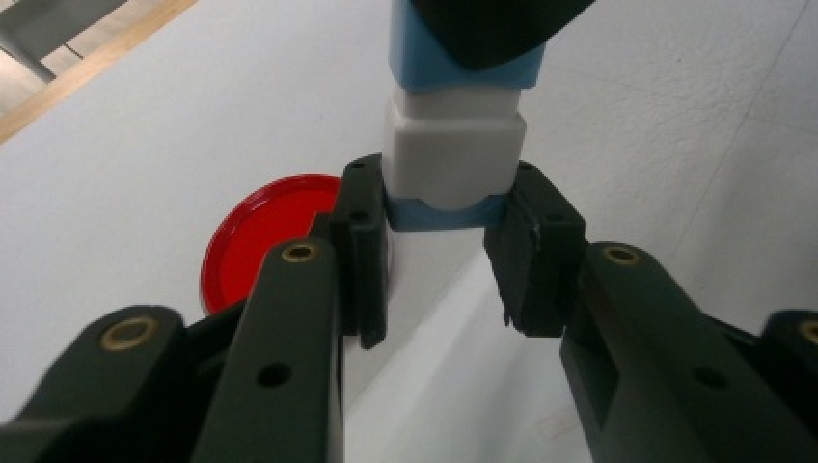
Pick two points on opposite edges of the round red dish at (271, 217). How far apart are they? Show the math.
Real size ≈ 6.7 cm
Edges: (201, 292), (317, 173)
Size in pixels = √((317 - 201)² + (292 - 173)²) = 166 px
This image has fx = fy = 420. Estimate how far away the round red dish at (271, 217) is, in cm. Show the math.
Depth = focal length × real size / size in pixels = 420 × 6.7 / 166 = 17.0 cm
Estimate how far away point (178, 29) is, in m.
0.326
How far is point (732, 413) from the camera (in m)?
0.045
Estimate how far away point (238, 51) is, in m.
0.288
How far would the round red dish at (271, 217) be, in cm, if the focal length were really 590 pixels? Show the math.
Depth = focal length × real size / size in pixels = 590 × 6.7 / 166 = 23.8 cm
